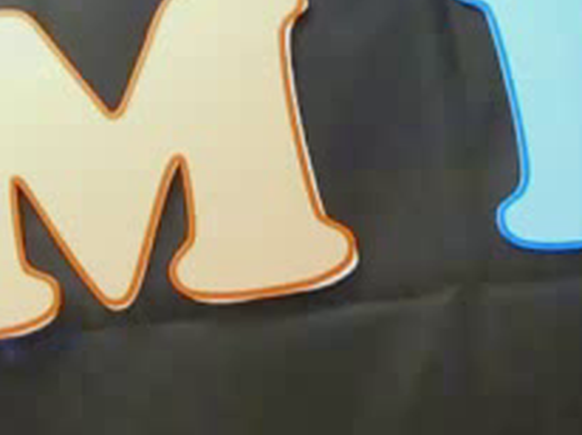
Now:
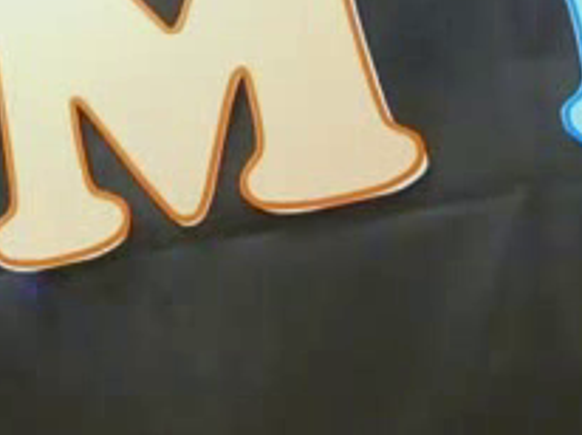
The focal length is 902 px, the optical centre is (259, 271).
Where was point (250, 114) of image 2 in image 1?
[184, 202]
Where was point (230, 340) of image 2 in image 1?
[154, 423]
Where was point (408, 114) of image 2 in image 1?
[341, 209]
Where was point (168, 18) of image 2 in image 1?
[111, 102]
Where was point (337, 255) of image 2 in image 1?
[264, 346]
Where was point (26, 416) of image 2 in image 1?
out of view
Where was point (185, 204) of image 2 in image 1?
[114, 288]
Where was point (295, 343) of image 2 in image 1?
[215, 428]
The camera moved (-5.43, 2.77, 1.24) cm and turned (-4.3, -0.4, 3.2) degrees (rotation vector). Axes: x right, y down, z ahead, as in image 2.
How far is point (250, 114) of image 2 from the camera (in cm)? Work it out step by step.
Same point in image 1: (184, 202)
Lens distortion: too large to triangulate
Depth ≈ 73.3 cm
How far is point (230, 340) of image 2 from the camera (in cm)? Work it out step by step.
Same point in image 1: (154, 423)
Lens distortion: too large to triangulate
Depth ≈ 74.8 cm
